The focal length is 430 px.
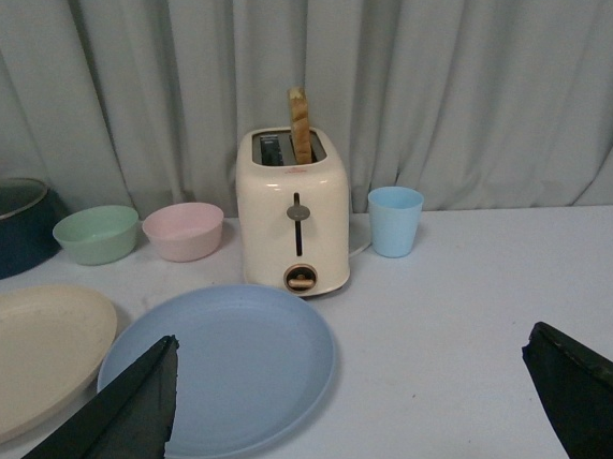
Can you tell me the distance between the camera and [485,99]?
25.04 inches

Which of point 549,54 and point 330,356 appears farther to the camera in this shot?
point 549,54

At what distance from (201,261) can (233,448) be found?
0.317 m

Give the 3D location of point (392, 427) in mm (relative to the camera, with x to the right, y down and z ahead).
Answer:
(76, 176, 375)

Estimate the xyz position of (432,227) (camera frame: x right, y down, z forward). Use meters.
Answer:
(0.202, -0.002, 0.691)

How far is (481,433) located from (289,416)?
169 mm

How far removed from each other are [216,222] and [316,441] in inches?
15.19

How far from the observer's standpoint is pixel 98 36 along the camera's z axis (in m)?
0.570

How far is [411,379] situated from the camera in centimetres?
42.3

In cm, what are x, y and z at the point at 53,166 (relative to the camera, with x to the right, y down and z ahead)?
(-39.1, -9.7, 65.2)

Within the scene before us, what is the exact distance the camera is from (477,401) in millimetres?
399

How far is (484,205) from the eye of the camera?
0.732 m

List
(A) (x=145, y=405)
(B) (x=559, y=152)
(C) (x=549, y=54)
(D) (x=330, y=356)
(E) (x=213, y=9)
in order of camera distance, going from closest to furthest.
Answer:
(A) (x=145, y=405), (D) (x=330, y=356), (E) (x=213, y=9), (C) (x=549, y=54), (B) (x=559, y=152)

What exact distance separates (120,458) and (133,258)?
0.600 m

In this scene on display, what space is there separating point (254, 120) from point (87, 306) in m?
0.335

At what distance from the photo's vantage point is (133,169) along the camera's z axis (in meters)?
0.673

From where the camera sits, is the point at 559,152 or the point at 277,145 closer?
the point at 277,145

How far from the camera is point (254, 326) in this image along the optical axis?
485 mm

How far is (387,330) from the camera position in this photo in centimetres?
48.5

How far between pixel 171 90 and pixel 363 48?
27.7cm

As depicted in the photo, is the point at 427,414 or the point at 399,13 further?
the point at 399,13

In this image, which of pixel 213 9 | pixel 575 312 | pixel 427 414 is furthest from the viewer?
pixel 213 9

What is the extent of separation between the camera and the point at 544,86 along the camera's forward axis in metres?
0.625
